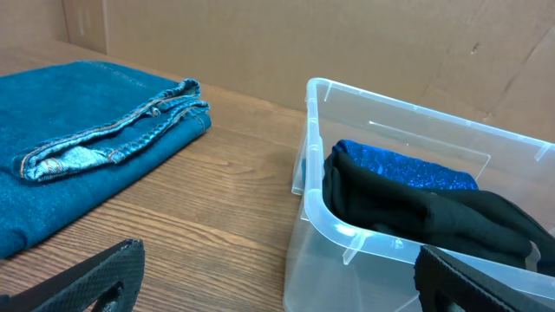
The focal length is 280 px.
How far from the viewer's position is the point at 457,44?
52.9cm

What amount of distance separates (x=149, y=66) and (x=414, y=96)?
1.911 feet

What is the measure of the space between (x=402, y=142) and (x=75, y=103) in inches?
17.67

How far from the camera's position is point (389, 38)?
535 millimetres

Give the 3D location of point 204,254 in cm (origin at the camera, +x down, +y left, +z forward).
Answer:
(9.4, 7.2, 27.2)

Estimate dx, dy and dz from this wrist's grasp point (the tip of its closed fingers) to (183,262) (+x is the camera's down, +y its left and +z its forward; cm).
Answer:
(6.4, 8.7, 16.5)

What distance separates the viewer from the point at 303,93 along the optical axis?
609 mm

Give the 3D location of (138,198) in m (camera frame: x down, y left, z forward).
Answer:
(0.046, 0.155, 0.309)

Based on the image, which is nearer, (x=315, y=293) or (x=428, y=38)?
(x=315, y=293)

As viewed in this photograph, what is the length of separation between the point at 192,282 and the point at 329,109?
0.888 ft

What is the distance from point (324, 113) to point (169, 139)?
0.212 meters

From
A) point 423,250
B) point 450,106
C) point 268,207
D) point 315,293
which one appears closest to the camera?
point 423,250

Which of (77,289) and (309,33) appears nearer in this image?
(77,289)

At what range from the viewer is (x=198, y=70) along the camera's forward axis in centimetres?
61.6

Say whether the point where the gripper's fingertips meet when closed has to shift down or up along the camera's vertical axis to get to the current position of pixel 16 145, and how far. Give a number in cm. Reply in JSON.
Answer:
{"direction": "up", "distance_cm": 4.5}

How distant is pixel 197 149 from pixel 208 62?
275 millimetres

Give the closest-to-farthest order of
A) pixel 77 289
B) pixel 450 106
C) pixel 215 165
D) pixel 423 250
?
pixel 77 289, pixel 423 250, pixel 215 165, pixel 450 106

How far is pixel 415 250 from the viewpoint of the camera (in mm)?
156

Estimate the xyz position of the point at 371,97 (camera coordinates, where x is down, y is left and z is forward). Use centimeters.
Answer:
(-8.0, -12.4, 37.7)

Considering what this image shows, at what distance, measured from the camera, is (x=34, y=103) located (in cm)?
34.3

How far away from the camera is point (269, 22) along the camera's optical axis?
0.546m

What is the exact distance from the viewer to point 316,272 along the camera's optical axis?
19.3cm

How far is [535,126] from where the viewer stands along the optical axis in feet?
1.925

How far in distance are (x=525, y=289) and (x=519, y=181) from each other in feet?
1.120

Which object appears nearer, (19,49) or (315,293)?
(315,293)

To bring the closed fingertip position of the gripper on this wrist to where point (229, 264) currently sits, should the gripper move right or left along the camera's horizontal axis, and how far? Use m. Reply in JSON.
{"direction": "left", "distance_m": 0.046}

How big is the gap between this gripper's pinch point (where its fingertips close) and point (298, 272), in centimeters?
13.1
